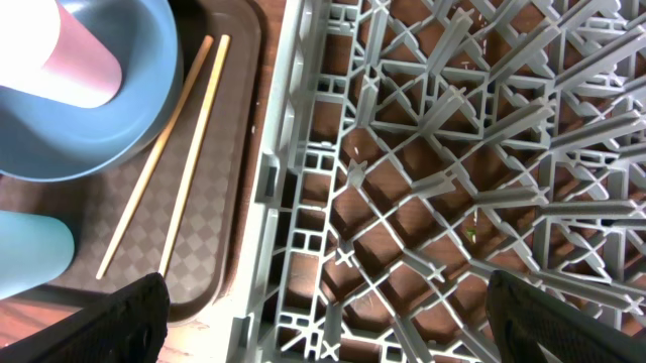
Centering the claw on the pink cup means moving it 18.7 cm to the left and 4.8 cm up.
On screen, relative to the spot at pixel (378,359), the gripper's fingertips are higher.
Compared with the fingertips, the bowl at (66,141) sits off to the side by 23.9 cm to the left.
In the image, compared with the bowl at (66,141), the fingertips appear lower.
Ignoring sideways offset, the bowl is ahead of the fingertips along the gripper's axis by 21.7 cm.
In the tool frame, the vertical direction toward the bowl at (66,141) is down.
